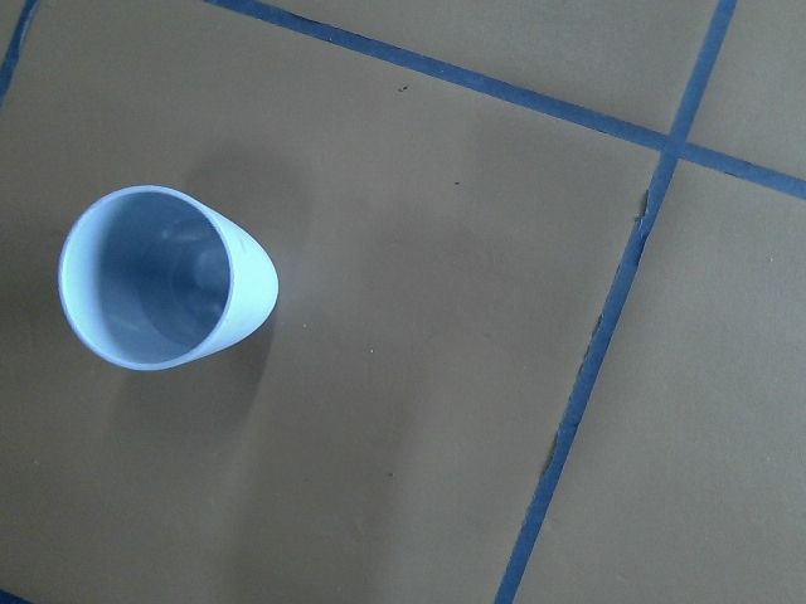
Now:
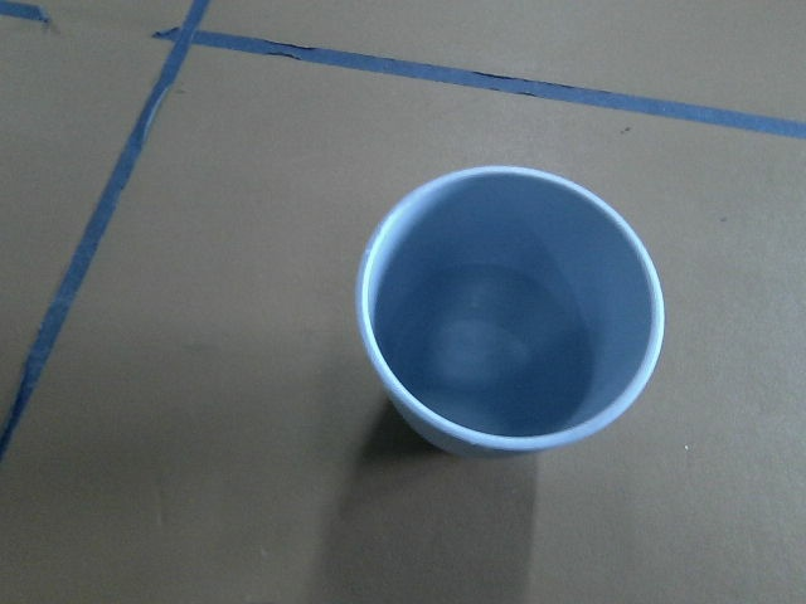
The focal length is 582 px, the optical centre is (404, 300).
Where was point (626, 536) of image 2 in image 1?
[316, 400]
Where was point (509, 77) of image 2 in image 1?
[318, 21]
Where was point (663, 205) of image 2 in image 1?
[412, 164]
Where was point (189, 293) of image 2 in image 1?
[50, 190]
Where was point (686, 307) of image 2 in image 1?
[404, 251]
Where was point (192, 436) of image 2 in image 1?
[50, 294]
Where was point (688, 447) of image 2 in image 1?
[373, 351]
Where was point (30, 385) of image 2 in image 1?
out of view
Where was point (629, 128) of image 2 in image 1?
[406, 87]
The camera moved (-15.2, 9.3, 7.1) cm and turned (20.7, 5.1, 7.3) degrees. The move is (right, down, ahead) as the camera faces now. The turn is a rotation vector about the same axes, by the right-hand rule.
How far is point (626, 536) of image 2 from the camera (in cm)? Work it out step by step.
In image 1: (316, 400)
Lens distortion: small
With the camera's turn undone = (316, 400) rotated by (-20.7, -5.1, -7.3) degrees = (275, 663)
Shift in x = 275 - 626 = -351 px
Pixels from centre = 275 - 404 = -129 px
Depth = (focal length * move right - pixels from centre * move ahead) / shift = (582 * (-15.2) - (-129) * 7.1) / (-351) = (-8846.4 - (-915.9)) / (-351) = -7930.5 / (-351) = 22.6 cm
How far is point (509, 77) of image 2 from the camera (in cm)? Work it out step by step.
In image 1: (318, 21)
Lens distortion: small
With the camera's turn undone = (318, 21) rotated by (-20.7, -5.1, -7.3) degrees = (255, 262)
Shift in x = 255 - 509 = -254 px
Pixels from centre = 255 - 404 = -149 px
Depth = (focal length * move right - pixels from centre * move ahead) / shift = (582 * (-15.2) - (-149) * 7.1) / (-254) = (-8846.4 - (-1057.9)) / (-254) = -7788.5 / (-254) = 30.7 cm
